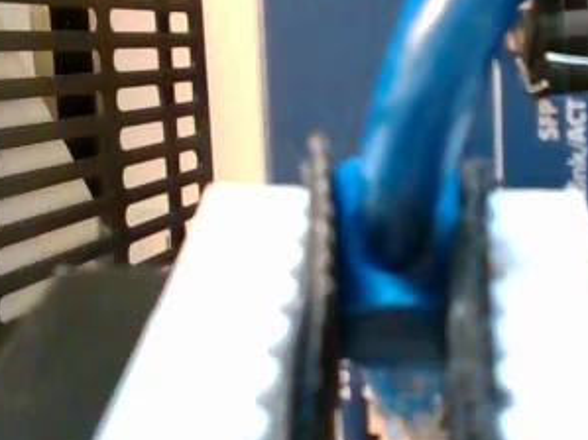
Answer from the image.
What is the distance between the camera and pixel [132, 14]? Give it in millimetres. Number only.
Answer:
488
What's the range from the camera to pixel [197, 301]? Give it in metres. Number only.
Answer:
0.089
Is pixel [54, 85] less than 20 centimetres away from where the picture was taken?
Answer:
No
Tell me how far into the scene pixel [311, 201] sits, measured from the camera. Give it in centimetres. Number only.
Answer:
10.3
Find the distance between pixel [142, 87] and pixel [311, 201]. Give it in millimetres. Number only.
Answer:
391
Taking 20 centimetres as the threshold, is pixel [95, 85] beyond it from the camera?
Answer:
Yes
